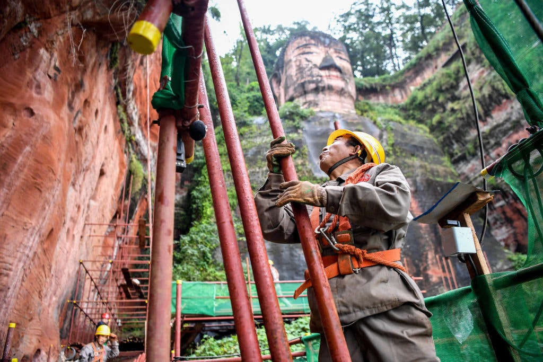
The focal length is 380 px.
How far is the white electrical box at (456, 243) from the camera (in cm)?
277.5
